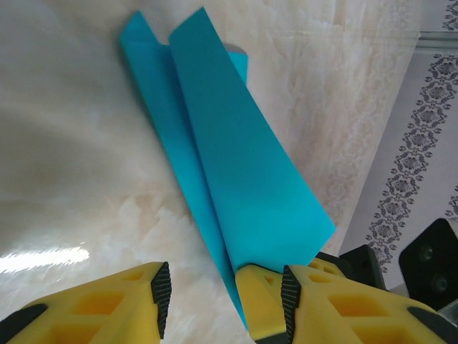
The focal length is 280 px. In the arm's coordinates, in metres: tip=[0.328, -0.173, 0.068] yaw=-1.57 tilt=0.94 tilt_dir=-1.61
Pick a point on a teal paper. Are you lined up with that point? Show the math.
Teal paper: at (150, 60)
Where the gripper would land if lowered straight down: (125, 218)
Gap right in the image ≈ 0.018 m
Gap up in the image ≈ 0.063 m
Image right, in the arm's axes = (cos(yaw), sin(yaw)) = (cos(-1.57), sin(-1.57)) = (0.001, -1.000)
Image up, in the arm's axes = (-sin(yaw), cos(yaw)) = (1.000, 0.001)
Move = gap right × image right + gap up × image up = 0.018 × (0.001, -1.000) + 0.063 × (1.000, 0.001) = (0.063, -0.018) m
New position = tip + move = (0.328, -0.173) + (0.063, -0.018) = (0.391, -0.191) m
Distance to move = √(0.063² + (-0.018)²) = 0.066 m
Lined up (within 0.02 m)? 0.066 ≥ 0.02, so no
